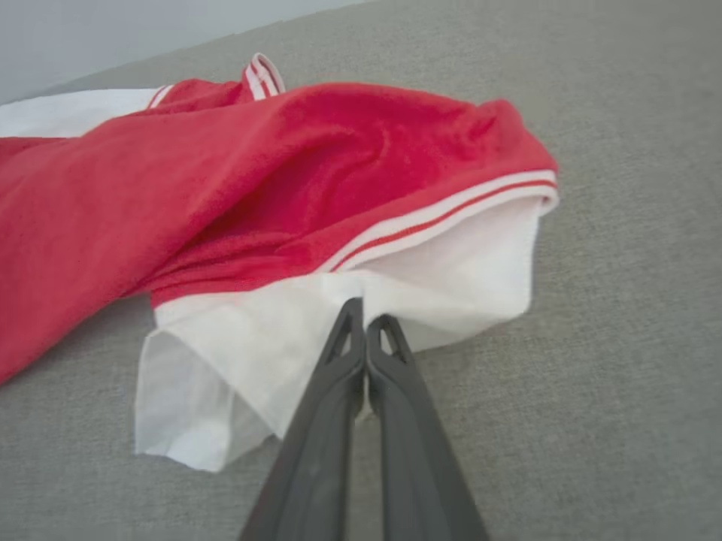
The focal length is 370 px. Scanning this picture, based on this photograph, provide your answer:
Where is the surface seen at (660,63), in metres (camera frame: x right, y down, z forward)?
(0.181, -0.126, 0.215)

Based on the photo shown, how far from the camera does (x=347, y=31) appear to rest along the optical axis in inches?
11.55

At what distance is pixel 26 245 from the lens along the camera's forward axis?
0.152 metres

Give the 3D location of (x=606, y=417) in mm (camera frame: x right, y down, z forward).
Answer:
(87, 52, 120)

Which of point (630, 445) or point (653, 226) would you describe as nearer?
point (630, 445)

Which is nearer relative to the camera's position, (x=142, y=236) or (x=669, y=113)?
(x=142, y=236)

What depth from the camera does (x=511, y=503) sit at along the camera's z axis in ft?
0.364

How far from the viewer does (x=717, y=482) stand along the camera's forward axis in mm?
105

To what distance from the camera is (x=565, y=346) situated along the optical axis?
5.28 inches

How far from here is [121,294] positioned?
0.155 m

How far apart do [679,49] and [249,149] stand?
0.886ft

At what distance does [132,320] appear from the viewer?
0.172 meters

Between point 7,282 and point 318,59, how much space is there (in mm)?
225

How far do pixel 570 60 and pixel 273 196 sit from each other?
0.670 feet

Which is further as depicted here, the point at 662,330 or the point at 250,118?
the point at 250,118

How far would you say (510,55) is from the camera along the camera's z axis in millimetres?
239

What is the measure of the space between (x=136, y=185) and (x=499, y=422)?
17.4 cm

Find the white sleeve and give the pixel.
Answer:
(453,278)
